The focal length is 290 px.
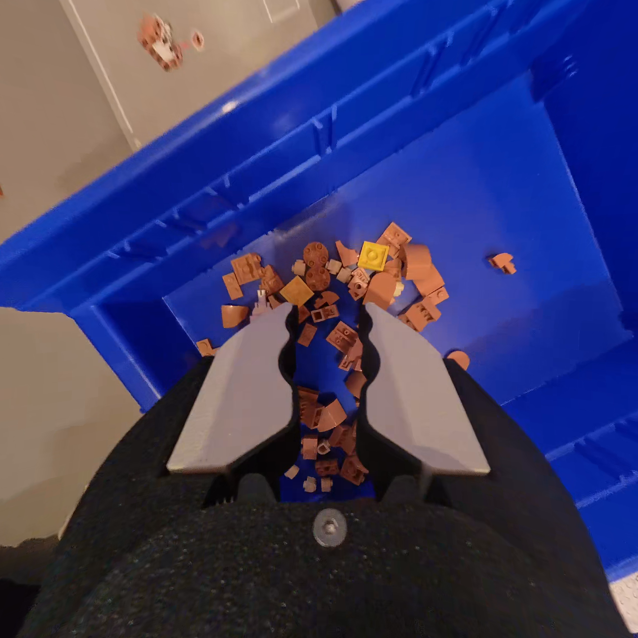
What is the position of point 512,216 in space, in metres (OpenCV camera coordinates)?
(0.122, -0.064, 0.178)

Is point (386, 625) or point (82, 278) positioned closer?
point (386, 625)

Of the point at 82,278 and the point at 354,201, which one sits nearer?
the point at 82,278

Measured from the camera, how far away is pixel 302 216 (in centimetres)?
18.2

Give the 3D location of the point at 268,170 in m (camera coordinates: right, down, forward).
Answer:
(-0.020, -0.060, 0.121)

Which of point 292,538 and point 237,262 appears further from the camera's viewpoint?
point 237,262

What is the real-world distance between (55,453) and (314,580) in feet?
0.88

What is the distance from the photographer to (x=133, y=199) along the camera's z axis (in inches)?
3.83

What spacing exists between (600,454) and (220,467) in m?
0.18

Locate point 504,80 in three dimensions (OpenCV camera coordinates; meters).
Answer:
(0.103, -0.131, 0.160)

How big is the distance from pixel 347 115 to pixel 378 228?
0.08 m

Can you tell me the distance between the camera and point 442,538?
47 mm

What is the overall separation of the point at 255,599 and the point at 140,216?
11.5cm

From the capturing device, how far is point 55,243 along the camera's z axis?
0.320ft

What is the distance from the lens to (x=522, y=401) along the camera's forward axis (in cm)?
19.1

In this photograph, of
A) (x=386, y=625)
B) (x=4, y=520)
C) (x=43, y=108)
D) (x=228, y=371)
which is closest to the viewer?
(x=386, y=625)

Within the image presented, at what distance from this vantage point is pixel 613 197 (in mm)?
157

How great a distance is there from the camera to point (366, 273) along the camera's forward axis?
18.3cm

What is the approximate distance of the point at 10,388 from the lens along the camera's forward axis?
21.1cm

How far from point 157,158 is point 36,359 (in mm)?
204

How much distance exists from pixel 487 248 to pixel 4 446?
366 mm

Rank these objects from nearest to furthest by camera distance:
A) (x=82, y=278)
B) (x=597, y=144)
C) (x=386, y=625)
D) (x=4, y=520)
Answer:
(x=386, y=625) < (x=82, y=278) < (x=597, y=144) < (x=4, y=520)

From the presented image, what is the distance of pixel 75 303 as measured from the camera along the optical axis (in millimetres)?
141
